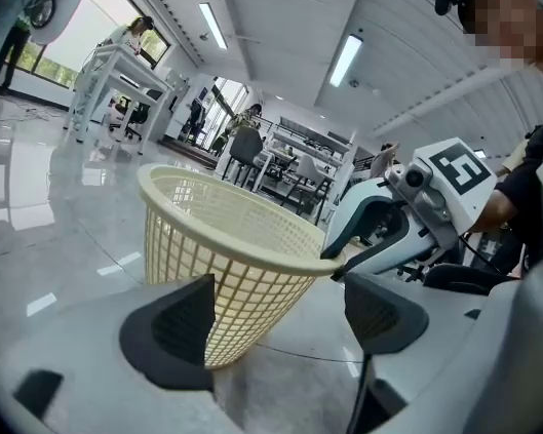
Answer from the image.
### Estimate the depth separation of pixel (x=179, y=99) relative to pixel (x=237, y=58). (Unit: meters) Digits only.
0.49

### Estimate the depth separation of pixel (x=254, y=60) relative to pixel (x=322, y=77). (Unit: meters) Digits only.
0.35

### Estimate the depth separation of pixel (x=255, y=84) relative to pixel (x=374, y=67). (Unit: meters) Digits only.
1.89

